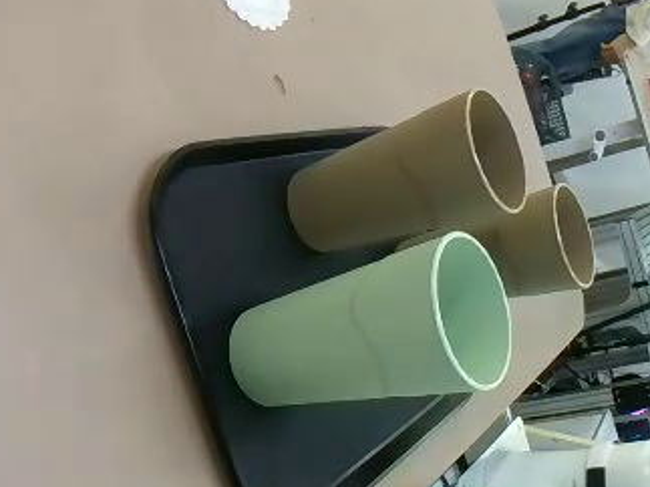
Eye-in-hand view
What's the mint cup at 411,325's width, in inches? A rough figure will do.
3 inches
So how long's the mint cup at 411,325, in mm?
169 millimeters
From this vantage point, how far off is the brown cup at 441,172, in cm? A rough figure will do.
45 centimeters
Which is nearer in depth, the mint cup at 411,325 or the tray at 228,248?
the mint cup
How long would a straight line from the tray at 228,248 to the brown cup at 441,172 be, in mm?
146 millimeters
